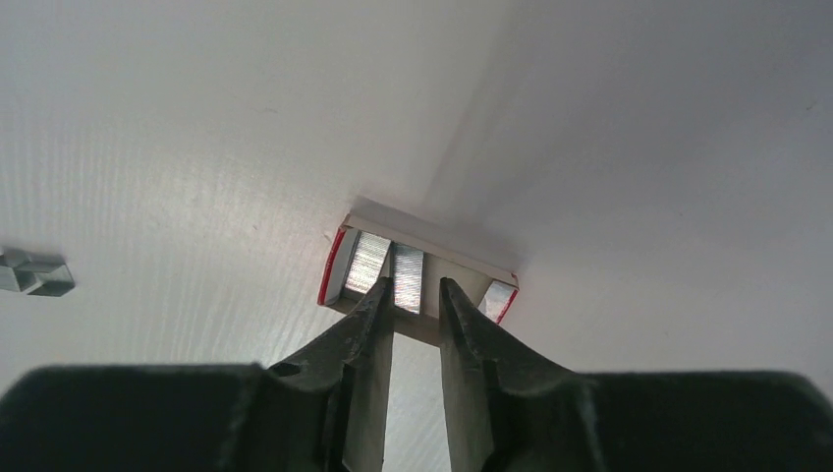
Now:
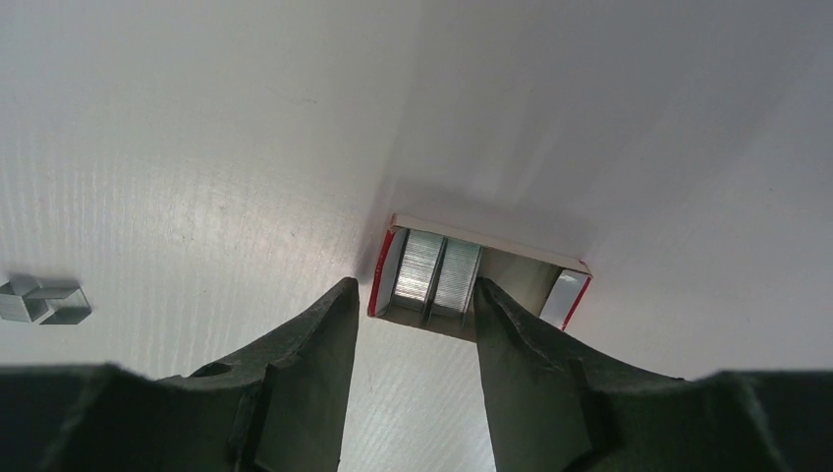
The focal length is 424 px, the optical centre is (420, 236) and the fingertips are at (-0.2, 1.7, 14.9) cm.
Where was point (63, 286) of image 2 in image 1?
[50, 261]
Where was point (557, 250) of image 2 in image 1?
[491, 261]
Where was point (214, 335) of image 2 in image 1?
[184, 315]
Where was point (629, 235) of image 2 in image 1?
[553, 252]
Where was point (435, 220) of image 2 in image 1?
[383, 224]
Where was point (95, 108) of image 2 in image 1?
[84, 105]
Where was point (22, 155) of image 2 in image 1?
[19, 142]
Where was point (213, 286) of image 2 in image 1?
[184, 270]
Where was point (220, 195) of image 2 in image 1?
[191, 188]
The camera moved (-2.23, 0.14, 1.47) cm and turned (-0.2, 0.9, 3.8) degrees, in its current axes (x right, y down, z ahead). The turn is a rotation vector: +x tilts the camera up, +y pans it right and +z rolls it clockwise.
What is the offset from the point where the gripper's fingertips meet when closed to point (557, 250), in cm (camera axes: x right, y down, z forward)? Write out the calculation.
Same point in image 1: (491, 261)
Lens distortion: small
With the camera's turn undone = (491, 261) rotated by (0.2, -0.9, -3.8) degrees = (486, 255)
Parallax in x = 486 - 557 = -71 px
Pixels from centre = 486 - 420 = 66 px
Depth = (focal length * move right - pixels from centre * move ahead) / parallax = (424 * (-2.23) - 66 * 1.47) / (-71) = (-945.52 - 97.02) / (-71) = -1042.54 / (-71) = 14.7 cm
Right of the camera = (x - centre x) * depth / focal length = (557 - 420) * 14.7 / 424 = 4.7 cm
Down from the camera = (y - centre y) * depth / focal length = (250 - 236) * 14.7 / 424 = 0.5 cm
From the fingertips = (right, down, depth) - fingertips = (4.7, 0.5, 14.7) - (-0.2, 1.7, 14.9) = (4.9, -1.2, -0.2) cm
Is that point where the fingertips would close? maybe
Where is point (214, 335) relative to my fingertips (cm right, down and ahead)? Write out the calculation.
Same point in image 1: (184, 315)
Lens distortion: small
With the camera's turn undone = (184, 315) rotated by (0.2, -0.9, -3.8) degrees = (181, 330)
Parallax in x = 181 - 214 = -33 px
Pixels from centre = 181 - 420 = -239 px
Depth = (focal length * move right - pixels from centre * move ahead) / parallax = (424 * (-2.23) - (-239) * 1.47) / (-33) = (-945.52 - (-351.33)) / (-33) = -594.19 / (-33) = 18.0 cm
Right of the camera = (x - centre x) * depth / focal length = (214 - 420) * 18.0 / 424 = -8.7 cm
Down from the camera = (y - centre y) * depth / focal length = (335 - 236) * 18.0 / 424 = 4.2 cm
From the fingertips = (right, down, depth) - fingertips = (-8.7, 4.2, 18.0) - (-0.2, 1.7, 14.9) = (-8.5, 2.5, 3.1) cm
Is that point where the fingertips would close? no
